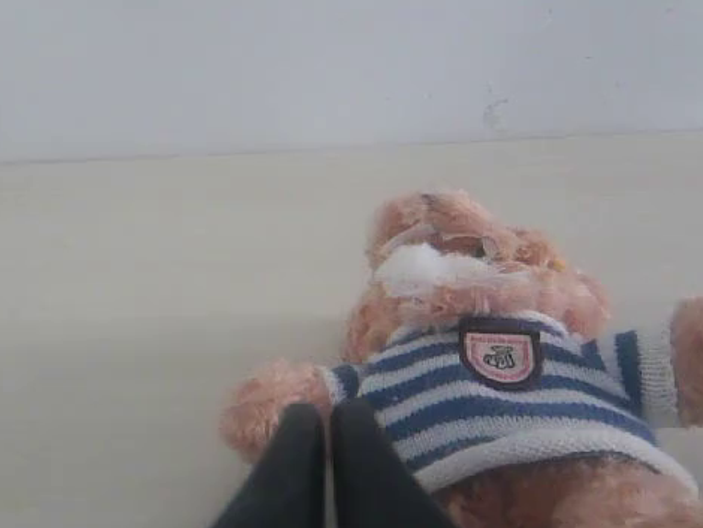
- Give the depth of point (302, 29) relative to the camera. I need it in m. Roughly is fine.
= 0.61
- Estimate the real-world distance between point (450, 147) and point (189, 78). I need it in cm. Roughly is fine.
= 24
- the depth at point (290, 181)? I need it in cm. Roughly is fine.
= 62
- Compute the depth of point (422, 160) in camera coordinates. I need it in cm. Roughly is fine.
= 65
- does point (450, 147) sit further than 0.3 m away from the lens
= yes
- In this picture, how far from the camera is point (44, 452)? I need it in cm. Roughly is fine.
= 36
